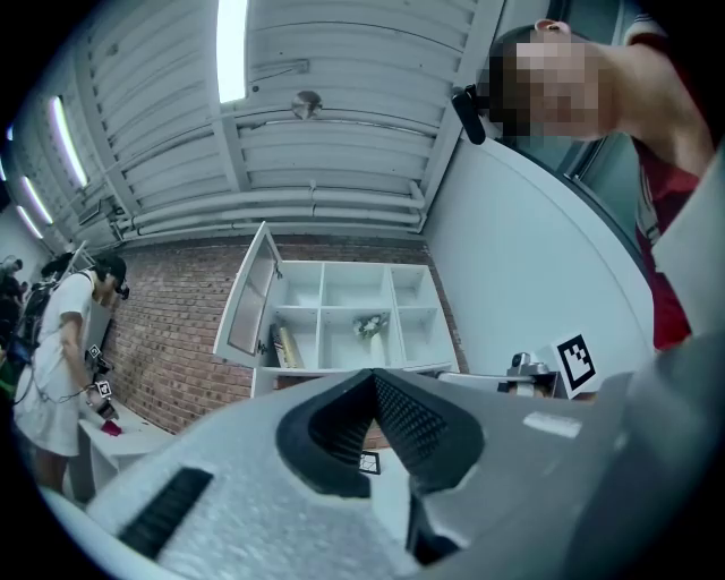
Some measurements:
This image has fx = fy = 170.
Would you say point (485, 239) is behind the white cabinet door at pixel (252, 293), depth-wise, from the camera's view?
=> yep
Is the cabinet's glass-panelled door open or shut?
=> The cabinet's glass-panelled door is open.
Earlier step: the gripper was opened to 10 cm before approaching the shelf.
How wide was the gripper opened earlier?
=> The gripper was opened to 10 cm.
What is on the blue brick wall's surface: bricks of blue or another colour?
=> Red
What distance separates point (517, 363) from the camera? Tell me briefly.
=> Point (517, 363) sits about 16.9 centimeters away.
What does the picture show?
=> A fisheye view from a gripper shows a white wall cabinet with an open door against a brick wall, with a person close by on the right and another working at a white table on the left.
